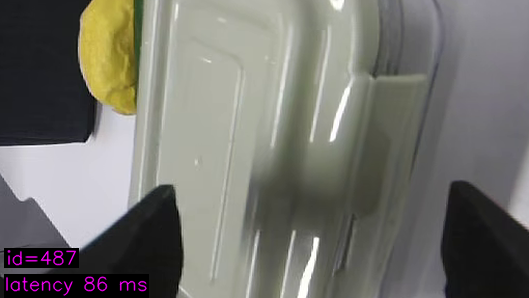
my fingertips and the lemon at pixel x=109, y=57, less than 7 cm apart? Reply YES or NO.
NO.

